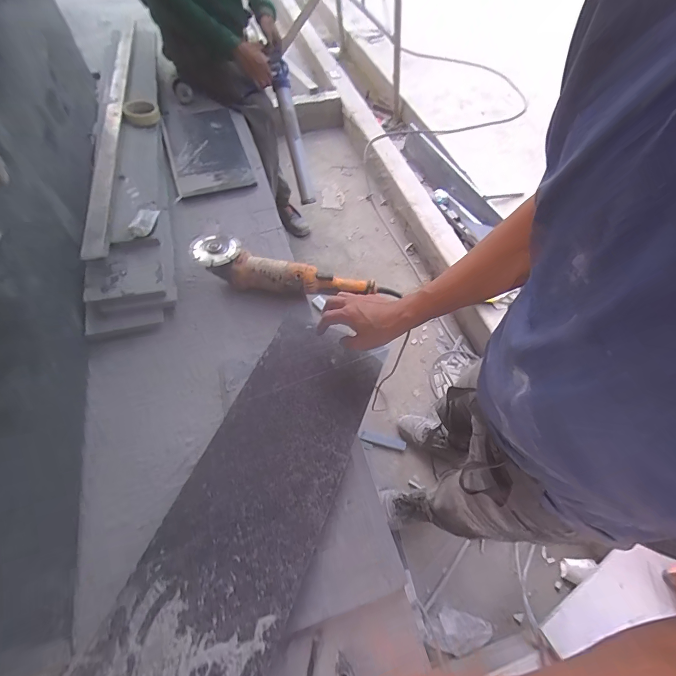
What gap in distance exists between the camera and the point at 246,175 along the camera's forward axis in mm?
1017

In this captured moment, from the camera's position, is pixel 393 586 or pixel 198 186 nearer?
pixel 393 586

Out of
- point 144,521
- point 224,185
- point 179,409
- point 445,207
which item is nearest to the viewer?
point 144,521

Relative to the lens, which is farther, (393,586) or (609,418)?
(393,586)

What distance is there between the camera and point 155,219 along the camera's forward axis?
0.798 metres

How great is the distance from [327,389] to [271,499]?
7.72 inches

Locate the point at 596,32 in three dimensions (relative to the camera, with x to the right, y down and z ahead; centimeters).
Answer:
(15.3, -18.1, 21.0)

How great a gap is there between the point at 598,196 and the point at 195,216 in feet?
2.944

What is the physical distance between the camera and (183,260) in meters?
0.828

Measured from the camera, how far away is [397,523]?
1182 millimetres

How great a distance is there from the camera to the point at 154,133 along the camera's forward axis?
3.416 ft

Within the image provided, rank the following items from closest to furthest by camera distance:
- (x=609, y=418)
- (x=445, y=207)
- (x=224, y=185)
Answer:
(x=609, y=418) → (x=224, y=185) → (x=445, y=207)

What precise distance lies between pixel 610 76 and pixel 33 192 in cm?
83.1

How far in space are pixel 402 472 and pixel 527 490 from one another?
0.983m

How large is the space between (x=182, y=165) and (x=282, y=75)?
1.867 feet

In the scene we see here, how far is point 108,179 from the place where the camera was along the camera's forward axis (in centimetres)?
84.5

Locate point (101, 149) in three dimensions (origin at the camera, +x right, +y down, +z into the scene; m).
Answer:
(-0.605, -0.483, 0.909)

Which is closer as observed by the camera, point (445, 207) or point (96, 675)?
point (96, 675)

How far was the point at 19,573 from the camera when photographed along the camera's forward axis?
414mm

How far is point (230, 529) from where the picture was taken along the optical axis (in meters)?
0.517

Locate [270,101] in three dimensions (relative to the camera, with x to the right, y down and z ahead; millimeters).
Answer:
(-248, -873, 1308)

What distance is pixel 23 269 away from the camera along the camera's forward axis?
57.0cm

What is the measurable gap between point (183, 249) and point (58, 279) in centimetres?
26.6
